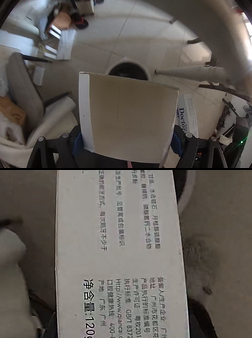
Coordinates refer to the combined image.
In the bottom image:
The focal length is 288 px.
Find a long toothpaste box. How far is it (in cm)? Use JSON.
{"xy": [123, 304], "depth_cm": 9.8}
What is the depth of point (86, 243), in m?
0.102
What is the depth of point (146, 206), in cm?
10.6
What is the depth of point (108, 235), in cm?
10.3
